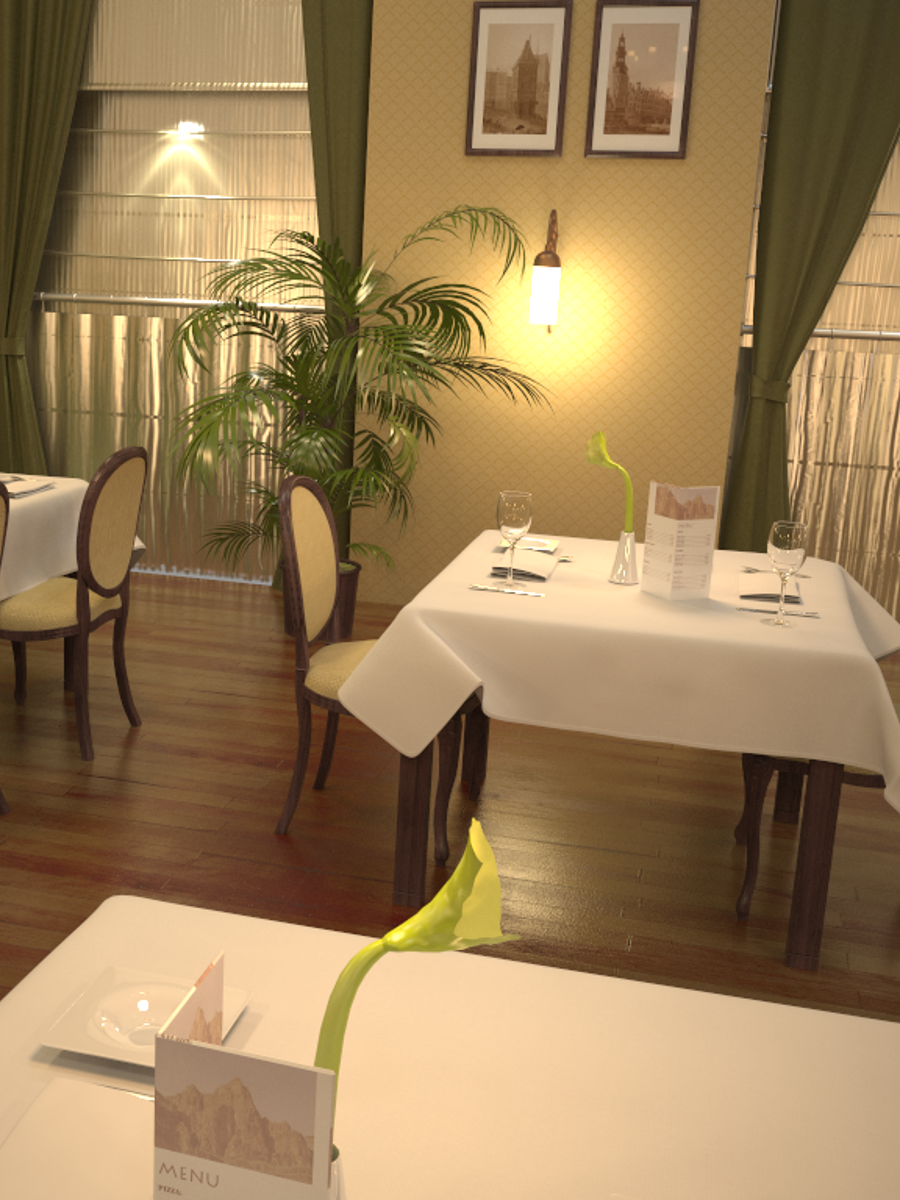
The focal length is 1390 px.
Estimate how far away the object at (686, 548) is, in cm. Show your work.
Endpoints: (685, 487), (674, 600)
Physical size ≈ 27.5 cm
Size in pixels = √((685 − 674)² + (600 − 487)²) = 114 px
Distance from the camera = focal length × physical size ÷ size in pixels = 1390 × 27.5 ÷ 114 = 335.3 cm
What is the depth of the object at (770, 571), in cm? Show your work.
Endpoints: (741, 570), (810, 576)
Physical size ≈ 18.5 cm
Size in pixels = √((810 − 741)² + (576 − 570)²) = 69 px
Distance from the camera = focal length × physical size ÷ size in pixels = 1390 × 18.5 ÷ 69 = 372.7 cm
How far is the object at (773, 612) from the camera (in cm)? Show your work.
Endpoints: (738, 610), (819, 615)
Physical size ≈ 19.1 cm
Size in pixels = √((819 − 738)² + (615 − 610)²) = 81 px
Distance from the camera = focal length × physical size ÷ size in pixels = 1390 × 19.1 ÷ 81 = 327.8 cm
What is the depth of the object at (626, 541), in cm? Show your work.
Endpoints: (601, 432), (630, 585)
Physical size ≈ 39.5 cm
Size in pixels = √((630 − 601)² + (585 − 432)²) = 156 px
Distance from the camera = focal length × physical size ÷ size in pixels = 1390 × 39.5 ÷ 156 = 352.0 cm
